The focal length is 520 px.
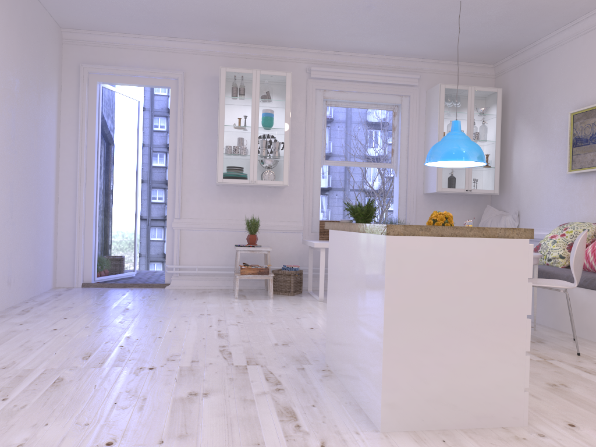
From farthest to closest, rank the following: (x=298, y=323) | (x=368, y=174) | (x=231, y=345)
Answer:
(x=368, y=174), (x=298, y=323), (x=231, y=345)

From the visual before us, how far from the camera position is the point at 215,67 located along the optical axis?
6167 millimetres

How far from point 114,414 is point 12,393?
595mm

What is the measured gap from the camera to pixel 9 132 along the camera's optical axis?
4446 millimetres

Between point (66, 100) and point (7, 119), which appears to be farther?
point (66, 100)

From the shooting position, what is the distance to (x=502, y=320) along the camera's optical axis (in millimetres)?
2171

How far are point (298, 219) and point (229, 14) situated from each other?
2447 millimetres

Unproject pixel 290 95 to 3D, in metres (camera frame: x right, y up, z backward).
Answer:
(-0.08, 1.47, -5.92)

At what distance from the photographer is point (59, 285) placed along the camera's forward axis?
591 centimetres

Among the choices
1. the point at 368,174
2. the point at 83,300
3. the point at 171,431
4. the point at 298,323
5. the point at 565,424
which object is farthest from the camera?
the point at 368,174

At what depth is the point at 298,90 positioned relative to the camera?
6332mm

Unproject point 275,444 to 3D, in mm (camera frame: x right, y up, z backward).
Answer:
(-87, -834, -1944)

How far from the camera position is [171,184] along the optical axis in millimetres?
6145

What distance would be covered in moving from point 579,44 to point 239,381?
15.8ft

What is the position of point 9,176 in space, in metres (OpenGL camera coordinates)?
(-2.50, 0.41, -4.47)

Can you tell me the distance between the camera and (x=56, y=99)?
18.8ft

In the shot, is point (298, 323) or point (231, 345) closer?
point (231, 345)

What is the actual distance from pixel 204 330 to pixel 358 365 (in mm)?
1747

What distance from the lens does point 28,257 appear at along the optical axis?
4.98 meters

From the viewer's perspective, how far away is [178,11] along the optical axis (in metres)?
5.25

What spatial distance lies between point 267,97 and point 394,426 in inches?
176

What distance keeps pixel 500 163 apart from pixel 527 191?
0.72 m
